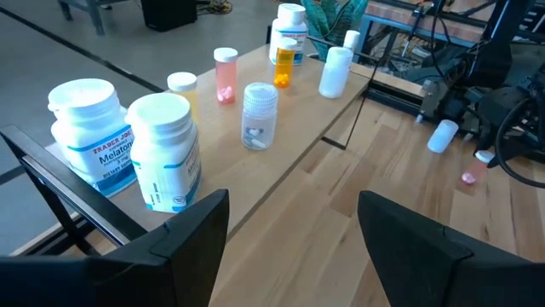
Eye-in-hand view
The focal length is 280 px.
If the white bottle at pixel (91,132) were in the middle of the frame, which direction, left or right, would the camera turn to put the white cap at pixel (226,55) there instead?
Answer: Right.
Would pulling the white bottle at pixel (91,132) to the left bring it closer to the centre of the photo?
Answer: No.
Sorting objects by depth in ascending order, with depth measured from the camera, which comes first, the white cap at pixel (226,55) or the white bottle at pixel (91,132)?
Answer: The white bottle.
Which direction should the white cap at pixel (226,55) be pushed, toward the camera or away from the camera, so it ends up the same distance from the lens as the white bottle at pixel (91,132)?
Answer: Toward the camera.
